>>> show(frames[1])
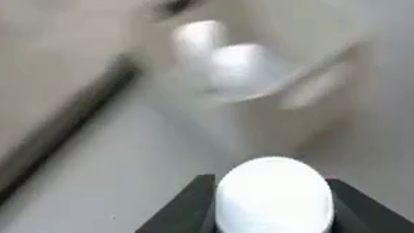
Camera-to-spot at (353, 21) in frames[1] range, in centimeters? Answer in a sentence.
The distance from the camera to the spot at (353, 21) in frames[1] is 35.0 cm.
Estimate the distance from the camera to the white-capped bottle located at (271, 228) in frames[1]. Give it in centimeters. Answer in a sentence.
From where the picture was taken, the white-capped bottle located at (271, 228) in frames[1] is about 9.1 cm away.
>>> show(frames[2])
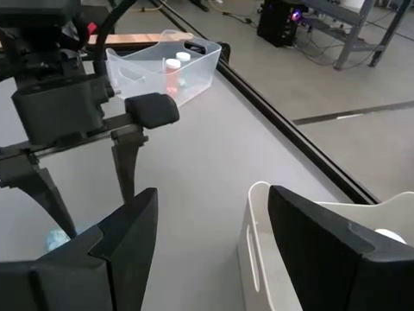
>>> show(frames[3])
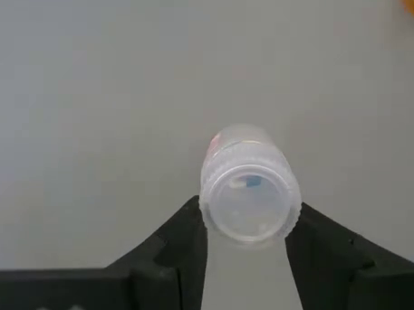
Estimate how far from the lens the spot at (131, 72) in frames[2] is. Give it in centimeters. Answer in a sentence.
The estimated depth of the spot at (131, 72) in frames[2] from the camera is 44.3 cm.
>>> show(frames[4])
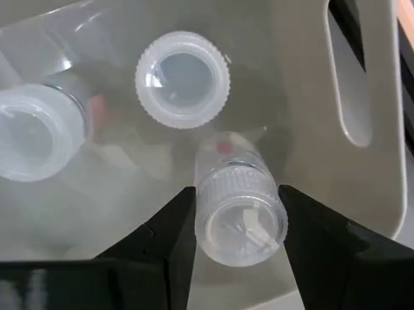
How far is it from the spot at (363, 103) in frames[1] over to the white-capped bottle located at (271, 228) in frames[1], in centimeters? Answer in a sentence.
Measured point to point, the spot at (363, 103) in frames[1] and the white-capped bottle located at (271, 228) in frames[1] are 31.8 cm apart.
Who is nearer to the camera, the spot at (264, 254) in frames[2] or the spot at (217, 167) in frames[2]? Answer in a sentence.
From the camera's viewpoint, the closer of the spot at (264, 254) in frames[2] and the spot at (217, 167) in frames[2] is the spot at (264, 254) in frames[2].
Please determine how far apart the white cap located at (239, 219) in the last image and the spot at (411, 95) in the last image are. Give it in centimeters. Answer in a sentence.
In the real scene, the white cap located at (239, 219) in the last image and the spot at (411, 95) in the last image are separated by 14.3 cm, point to point.
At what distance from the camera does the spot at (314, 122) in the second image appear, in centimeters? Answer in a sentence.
Relative to the camera, the spot at (314, 122) in the second image sits at a depth of 222.1 cm.
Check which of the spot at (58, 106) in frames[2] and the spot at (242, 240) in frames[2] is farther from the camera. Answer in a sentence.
Between the spot at (242, 240) in frames[2] and the spot at (58, 106) in frames[2], the one that lies farther from the camera is the spot at (242, 240) in frames[2].
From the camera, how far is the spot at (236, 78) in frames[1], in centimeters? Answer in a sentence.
In camera coordinates, the spot at (236, 78) in frames[1] has a depth of 36.1 cm.
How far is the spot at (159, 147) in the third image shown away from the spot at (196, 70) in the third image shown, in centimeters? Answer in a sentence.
The real-world distance between the spot at (159, 147) in the third image shown and the spot at (196, 70) in the third image shown is approximately 5.4 cm.
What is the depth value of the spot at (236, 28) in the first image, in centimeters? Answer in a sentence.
The spot at (236, 28) in the first image appears at a camera distance of 48.0 cm.
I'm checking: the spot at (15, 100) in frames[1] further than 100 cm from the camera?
Yes
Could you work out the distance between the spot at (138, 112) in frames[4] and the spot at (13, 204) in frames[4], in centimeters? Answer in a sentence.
Measured in 3D, the distance from the spot at (138, 112) in frames[4] to the spot at (13, 204) in frames[4] is 9.2 cm.
